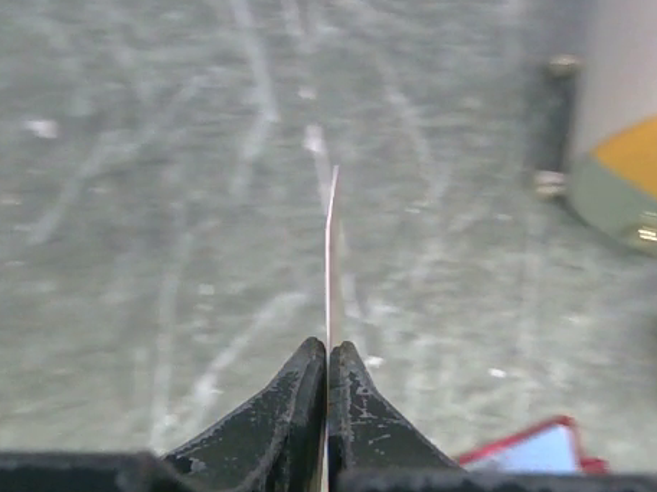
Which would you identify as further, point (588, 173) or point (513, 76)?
point (513, 76)

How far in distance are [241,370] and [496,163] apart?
284mm

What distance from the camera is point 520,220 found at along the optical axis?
20.87 inches

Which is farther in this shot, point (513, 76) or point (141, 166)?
point (513, 76)

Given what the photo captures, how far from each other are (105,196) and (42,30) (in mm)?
107

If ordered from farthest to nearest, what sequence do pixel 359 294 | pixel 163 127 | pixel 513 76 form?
pixel 513 76
pixel 359 294
pixel 163 127

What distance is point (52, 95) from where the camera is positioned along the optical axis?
1.254ft

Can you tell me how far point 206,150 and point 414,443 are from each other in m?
0.359

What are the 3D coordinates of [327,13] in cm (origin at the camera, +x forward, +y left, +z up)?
(48.4, 0.0, 17.7)

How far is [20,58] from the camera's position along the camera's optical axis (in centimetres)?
37.9

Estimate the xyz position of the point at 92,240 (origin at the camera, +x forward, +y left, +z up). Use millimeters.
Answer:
(375, 139, 3)

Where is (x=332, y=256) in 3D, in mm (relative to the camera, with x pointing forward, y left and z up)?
(442, -3, -8)

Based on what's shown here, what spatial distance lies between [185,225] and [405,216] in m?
0.169

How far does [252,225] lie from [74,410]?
158 mm

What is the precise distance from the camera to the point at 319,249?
0.440 m

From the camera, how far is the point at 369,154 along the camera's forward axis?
47.4 centimetres

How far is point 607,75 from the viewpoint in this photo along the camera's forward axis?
0.461m

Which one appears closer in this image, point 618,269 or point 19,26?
point 19,26

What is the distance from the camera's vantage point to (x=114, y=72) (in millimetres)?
402

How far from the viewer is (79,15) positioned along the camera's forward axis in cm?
40.0

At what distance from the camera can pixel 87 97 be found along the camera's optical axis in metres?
0.391

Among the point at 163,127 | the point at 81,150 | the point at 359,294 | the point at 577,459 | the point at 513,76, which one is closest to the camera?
the point at 81,150

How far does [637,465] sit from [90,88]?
534 mm
